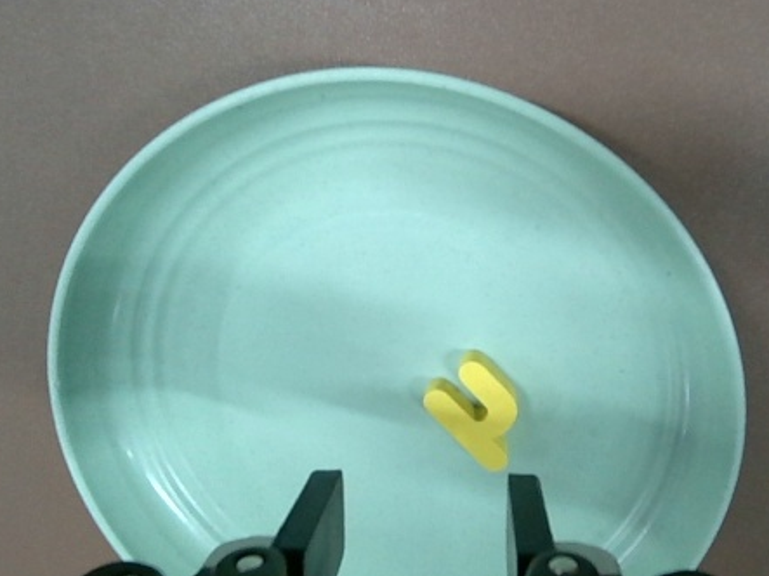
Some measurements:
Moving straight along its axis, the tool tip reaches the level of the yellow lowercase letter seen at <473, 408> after 2 inches.
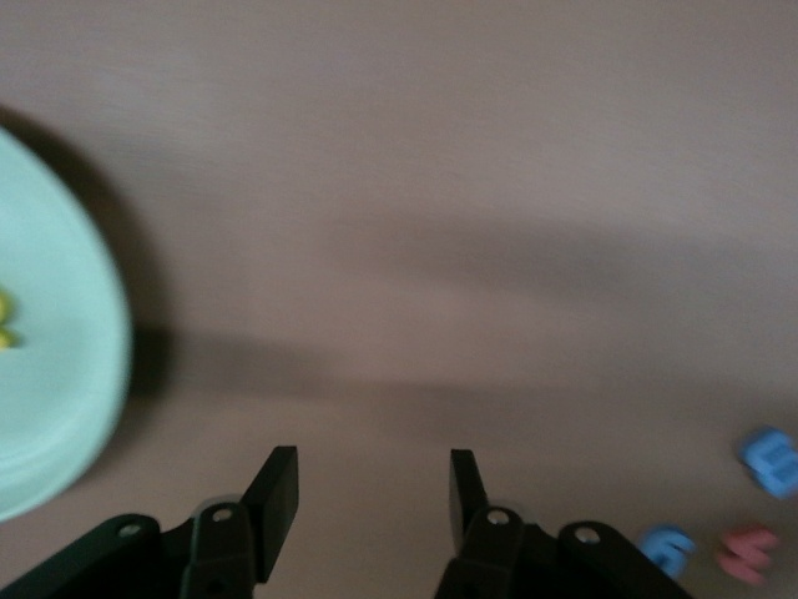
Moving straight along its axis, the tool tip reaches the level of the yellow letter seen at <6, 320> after 2 inches.
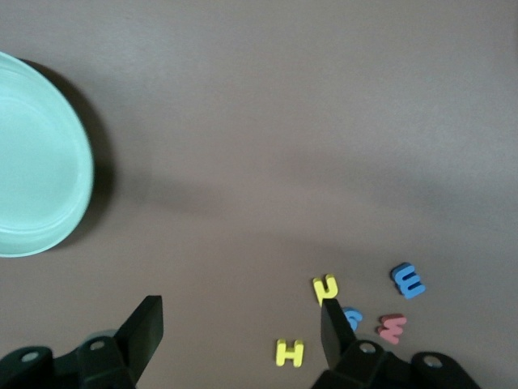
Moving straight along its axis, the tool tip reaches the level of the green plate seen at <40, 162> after 6 inches.
